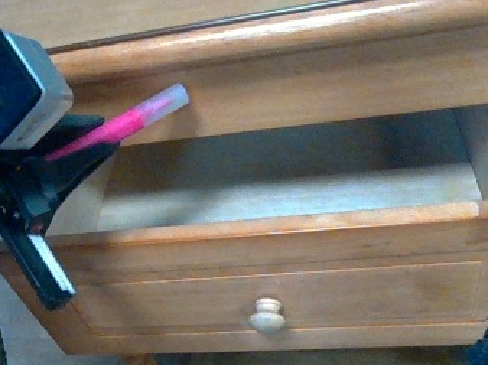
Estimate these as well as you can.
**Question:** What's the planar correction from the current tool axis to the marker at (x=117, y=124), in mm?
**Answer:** 46 mm to the left; 53 mm down.

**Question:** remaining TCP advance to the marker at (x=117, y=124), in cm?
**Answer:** About 23.6 cm.

